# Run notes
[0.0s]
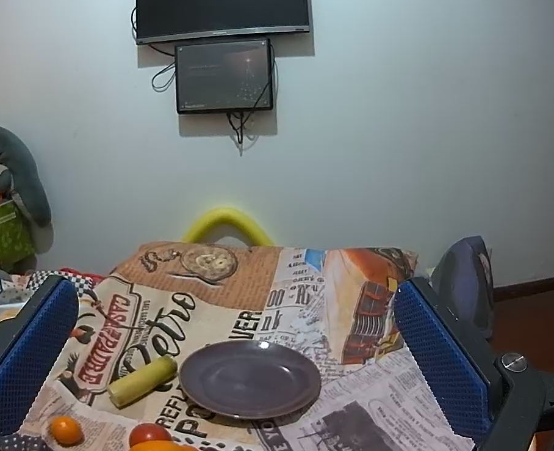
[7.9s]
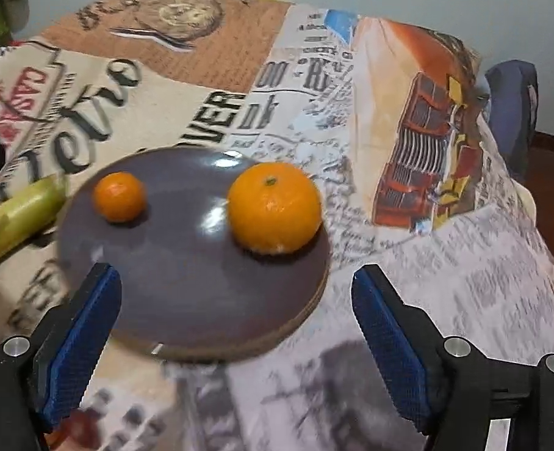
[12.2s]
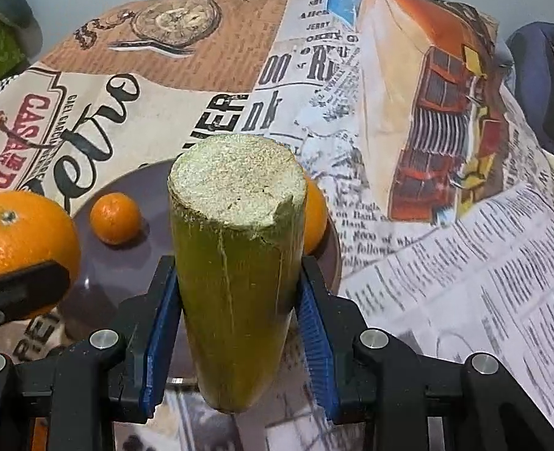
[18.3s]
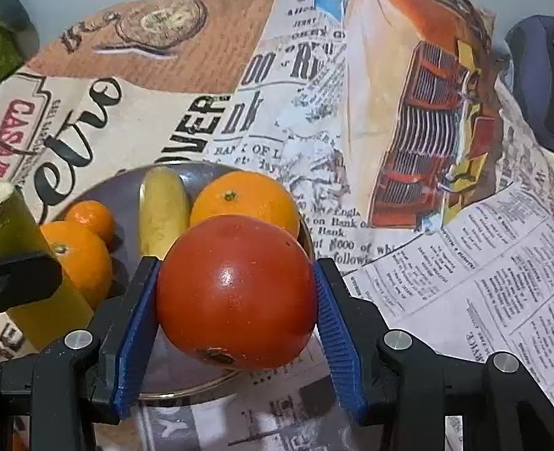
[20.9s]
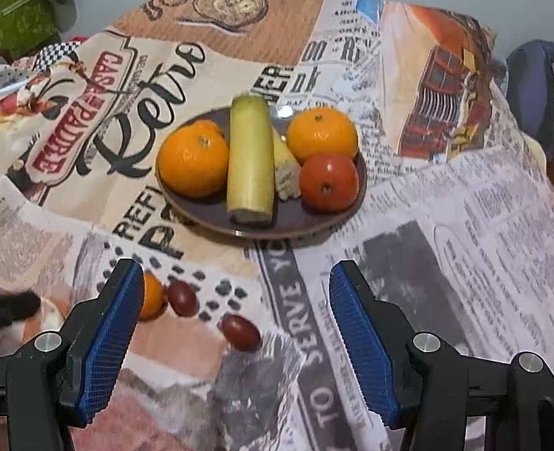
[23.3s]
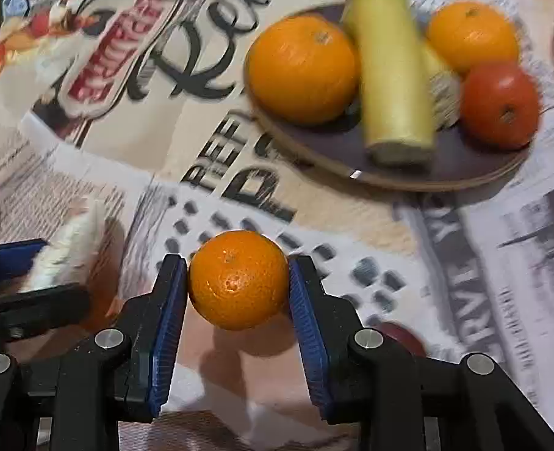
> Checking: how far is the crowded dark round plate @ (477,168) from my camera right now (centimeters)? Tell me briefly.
Depth: 17 cm.
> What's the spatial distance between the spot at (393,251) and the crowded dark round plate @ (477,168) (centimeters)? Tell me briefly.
Looks like 6 cm.
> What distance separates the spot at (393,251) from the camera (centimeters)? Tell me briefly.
Looks like 17 cm.
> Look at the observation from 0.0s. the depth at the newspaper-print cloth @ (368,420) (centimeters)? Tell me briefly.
43 cm, roughly.
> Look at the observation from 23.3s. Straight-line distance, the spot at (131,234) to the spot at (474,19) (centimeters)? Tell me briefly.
approx 24 cm
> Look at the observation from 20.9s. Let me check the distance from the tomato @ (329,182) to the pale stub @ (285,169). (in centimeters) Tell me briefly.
Around 4 cm, point to point.
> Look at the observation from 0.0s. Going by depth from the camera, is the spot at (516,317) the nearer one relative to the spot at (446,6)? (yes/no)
no
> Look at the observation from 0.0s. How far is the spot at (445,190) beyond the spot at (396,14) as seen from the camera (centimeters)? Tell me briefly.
About 21 cm further away.
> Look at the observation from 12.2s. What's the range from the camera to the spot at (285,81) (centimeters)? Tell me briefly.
I'd estimate 38 cm.
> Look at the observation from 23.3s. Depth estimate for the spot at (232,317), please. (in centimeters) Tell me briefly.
Roughly 11 cm.
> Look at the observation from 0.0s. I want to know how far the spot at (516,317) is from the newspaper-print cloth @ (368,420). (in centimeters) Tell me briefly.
Straight line: 159 cm.
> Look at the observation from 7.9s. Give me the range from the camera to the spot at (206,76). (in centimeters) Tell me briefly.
About 42 cm from the camera.
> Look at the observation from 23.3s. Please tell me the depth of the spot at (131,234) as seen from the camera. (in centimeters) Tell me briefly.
Estimated at 20 cm.
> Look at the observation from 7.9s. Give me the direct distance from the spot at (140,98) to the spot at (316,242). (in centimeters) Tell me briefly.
roughly 26 cm
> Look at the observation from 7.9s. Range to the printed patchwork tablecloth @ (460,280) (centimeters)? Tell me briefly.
Approximately 26 cm.
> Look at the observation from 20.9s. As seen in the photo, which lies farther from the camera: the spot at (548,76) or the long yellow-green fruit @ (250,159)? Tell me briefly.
The spot at (548,76), I'd say.
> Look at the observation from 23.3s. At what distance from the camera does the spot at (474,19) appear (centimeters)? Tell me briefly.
It's about 18 cm away.
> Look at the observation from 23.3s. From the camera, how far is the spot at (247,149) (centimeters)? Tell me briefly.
Its depth is about 22 cm.
